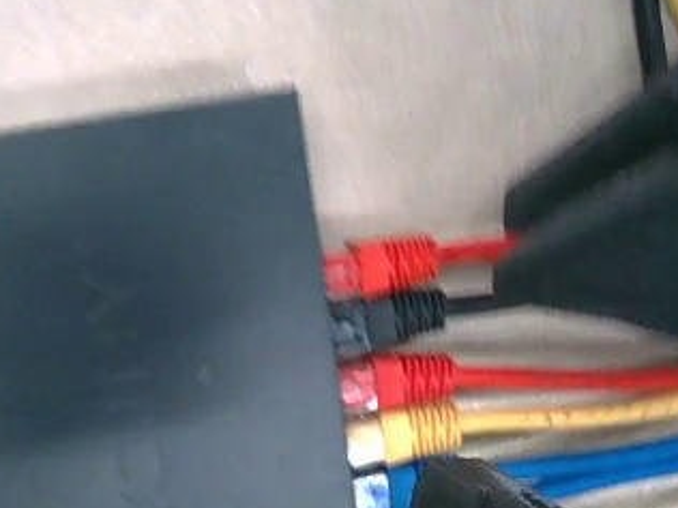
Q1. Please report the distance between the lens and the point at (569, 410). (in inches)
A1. About 10.3 inches from the camera.

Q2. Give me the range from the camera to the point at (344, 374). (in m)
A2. 0.224 meters.

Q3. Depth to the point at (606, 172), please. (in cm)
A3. It's roughly 22.5 centimeters from the lens.

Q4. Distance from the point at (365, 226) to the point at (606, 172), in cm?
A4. I get 5.9 centimeters.

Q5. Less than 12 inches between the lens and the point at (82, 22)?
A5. yes

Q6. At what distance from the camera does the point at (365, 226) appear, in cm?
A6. Depth: 24.3 centimeters.

